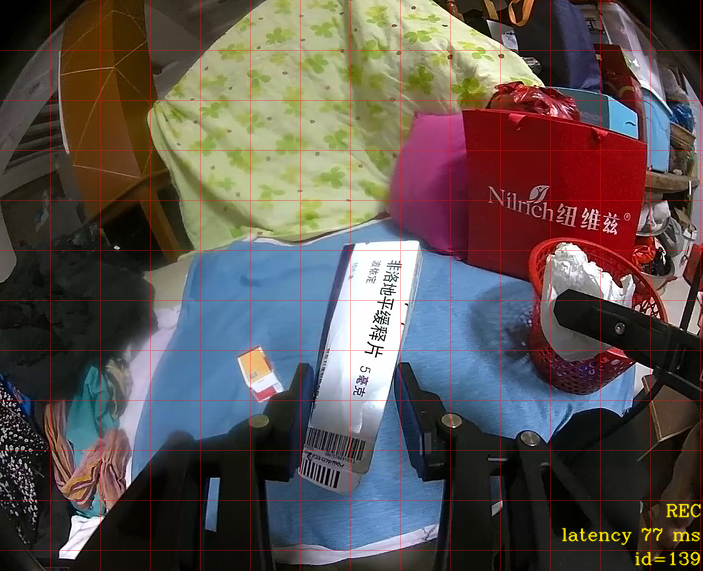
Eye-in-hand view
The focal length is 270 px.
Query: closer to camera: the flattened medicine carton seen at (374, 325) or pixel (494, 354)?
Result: flattened medicine carton seen at (374, 325)
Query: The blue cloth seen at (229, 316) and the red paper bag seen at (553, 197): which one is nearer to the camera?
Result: red paper bag
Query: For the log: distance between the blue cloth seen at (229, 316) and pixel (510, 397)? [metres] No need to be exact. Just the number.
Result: 0.60
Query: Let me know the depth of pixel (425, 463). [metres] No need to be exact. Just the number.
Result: 0.07
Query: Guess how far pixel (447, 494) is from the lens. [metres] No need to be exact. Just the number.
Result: 0.05
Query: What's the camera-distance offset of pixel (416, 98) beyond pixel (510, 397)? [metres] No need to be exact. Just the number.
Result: 0.36
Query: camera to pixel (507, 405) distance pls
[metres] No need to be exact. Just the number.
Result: 0.29
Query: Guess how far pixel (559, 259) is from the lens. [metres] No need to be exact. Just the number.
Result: 0.11
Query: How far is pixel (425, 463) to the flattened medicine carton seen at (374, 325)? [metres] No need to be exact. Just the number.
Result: 0.06
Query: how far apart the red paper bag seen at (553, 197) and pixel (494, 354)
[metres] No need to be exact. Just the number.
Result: 0.27
